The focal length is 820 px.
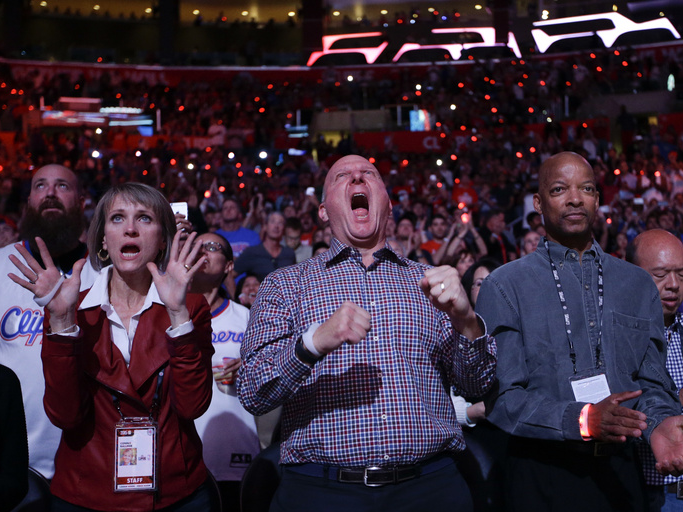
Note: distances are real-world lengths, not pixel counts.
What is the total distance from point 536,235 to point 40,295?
4.85 metres

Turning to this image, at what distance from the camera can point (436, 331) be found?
8.38 ft

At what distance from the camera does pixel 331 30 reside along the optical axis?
87.6 ft

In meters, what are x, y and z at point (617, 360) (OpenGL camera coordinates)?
(0.88, -0.33, -2.60)

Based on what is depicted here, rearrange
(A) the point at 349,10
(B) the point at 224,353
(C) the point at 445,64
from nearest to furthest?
(B) the point at 224,353 → (C) the point at 445,64 → (A) the point at 349,10

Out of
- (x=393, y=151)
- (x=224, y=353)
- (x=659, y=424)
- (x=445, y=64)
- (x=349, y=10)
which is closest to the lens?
(x=659, y=424)

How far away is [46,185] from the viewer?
359 centimetres

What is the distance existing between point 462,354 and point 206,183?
11167 millimetres

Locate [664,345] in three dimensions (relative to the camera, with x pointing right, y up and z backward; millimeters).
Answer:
(1074, -298, -2708)

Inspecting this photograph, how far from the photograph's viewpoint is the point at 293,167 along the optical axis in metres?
15.9

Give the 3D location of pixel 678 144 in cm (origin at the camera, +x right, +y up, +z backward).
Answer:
(628, 208, -1517)

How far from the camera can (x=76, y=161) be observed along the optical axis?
52.6 feet

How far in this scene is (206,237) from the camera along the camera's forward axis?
397 cm

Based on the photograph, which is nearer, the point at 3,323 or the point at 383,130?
the point at 3,323

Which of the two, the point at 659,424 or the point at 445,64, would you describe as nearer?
the point at 659,424

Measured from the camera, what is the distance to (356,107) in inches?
780

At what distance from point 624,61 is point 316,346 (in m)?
20.1

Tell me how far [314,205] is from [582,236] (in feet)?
25.5

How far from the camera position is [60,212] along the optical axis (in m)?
3.51

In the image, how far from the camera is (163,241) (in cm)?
274

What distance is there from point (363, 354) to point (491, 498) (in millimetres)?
1301

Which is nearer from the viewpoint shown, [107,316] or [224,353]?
[107,316]

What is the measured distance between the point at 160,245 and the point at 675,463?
1.70m
